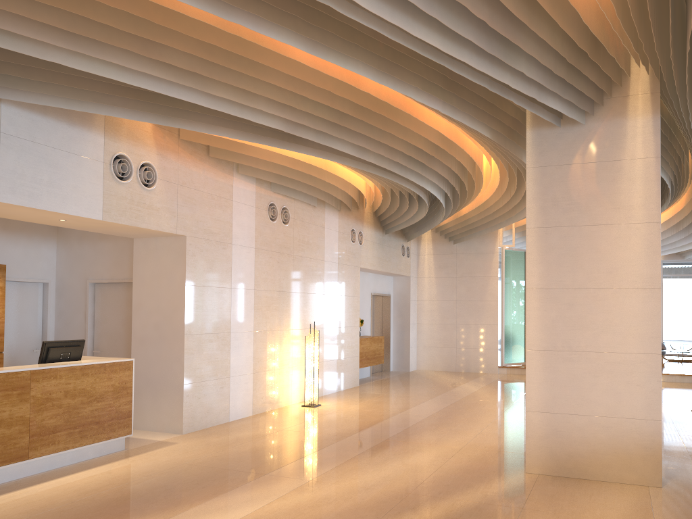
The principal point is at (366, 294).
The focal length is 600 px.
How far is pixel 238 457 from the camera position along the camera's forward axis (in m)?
6.61

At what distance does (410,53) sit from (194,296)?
14.9 feet

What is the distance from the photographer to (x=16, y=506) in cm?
492

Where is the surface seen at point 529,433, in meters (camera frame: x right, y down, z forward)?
(1.65, 1.42, 6.10)

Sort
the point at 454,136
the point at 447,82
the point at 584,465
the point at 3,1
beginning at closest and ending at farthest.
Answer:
the point at 3,1, the point at 447,82, the point at 584,465, the point at 454,136

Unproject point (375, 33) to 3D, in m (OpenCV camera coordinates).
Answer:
(0.07, -2.03, 4.66)

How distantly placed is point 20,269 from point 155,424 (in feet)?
9.91

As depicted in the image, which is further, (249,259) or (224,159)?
(249,259)

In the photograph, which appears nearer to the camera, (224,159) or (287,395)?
(224,159)

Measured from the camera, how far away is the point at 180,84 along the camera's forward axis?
17.5ft

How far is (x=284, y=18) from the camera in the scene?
13.6ft

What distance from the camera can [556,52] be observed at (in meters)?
5.11

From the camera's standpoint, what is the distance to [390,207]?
1318 cm

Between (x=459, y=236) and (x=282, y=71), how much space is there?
10.8 metres

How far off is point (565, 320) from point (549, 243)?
795 millimetres

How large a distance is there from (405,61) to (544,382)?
336 centimetres

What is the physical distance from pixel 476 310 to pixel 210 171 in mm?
9710

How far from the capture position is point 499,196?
11.5 m

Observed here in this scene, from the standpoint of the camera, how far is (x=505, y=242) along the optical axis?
61.0 ft

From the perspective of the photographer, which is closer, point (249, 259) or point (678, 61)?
point (678, 61)

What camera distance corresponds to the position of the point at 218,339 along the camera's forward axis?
851 cm

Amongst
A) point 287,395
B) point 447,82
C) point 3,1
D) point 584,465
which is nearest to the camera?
point 3,1

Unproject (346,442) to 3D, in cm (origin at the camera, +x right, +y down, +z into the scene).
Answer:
(-25, 184, 745)
